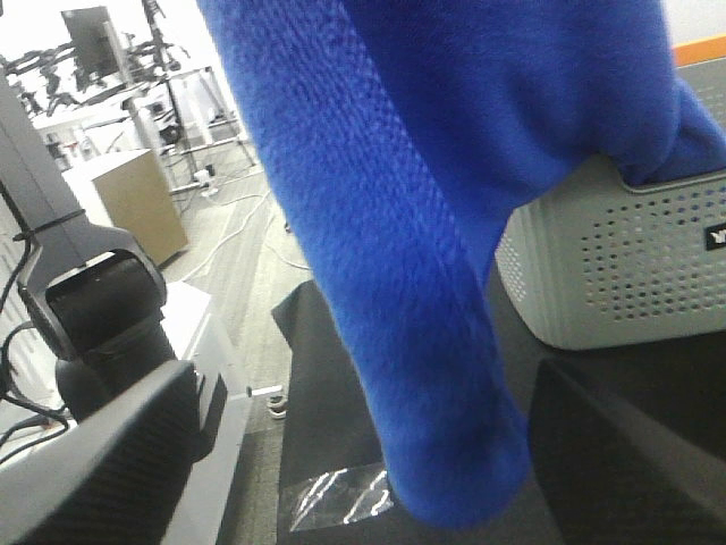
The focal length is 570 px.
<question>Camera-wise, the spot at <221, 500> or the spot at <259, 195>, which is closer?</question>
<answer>The spot at <221, 500>.</answer>
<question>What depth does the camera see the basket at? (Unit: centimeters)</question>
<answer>36.8 cm.</answer>
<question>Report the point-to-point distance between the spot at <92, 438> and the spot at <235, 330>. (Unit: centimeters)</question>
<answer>204.7 cm.</answer>
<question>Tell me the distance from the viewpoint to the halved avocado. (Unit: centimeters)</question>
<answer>Not in view.</answer>
